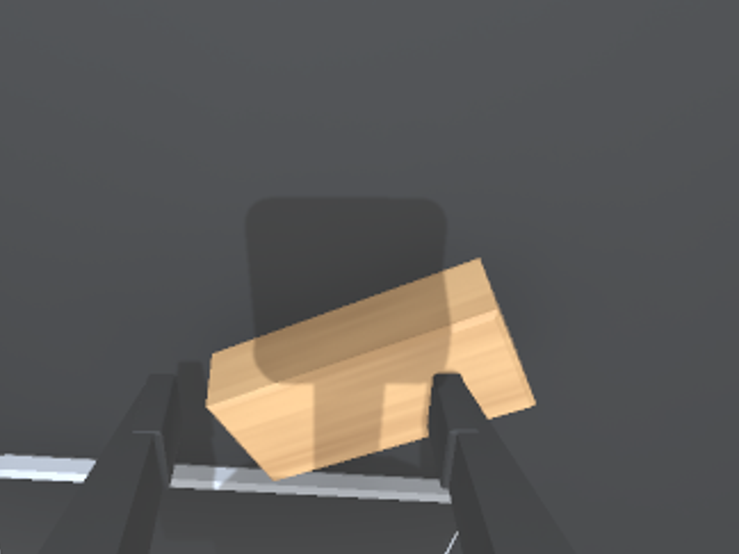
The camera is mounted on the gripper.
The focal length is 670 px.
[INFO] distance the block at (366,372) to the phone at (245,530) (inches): 3.8
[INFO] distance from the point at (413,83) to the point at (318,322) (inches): 2.5
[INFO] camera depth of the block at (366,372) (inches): 6.1
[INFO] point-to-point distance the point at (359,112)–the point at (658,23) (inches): 2.2
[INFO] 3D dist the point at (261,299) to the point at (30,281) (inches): 2.2
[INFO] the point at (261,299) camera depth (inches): 6.4
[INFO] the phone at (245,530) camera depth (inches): 8.5
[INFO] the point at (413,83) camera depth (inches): 5.2
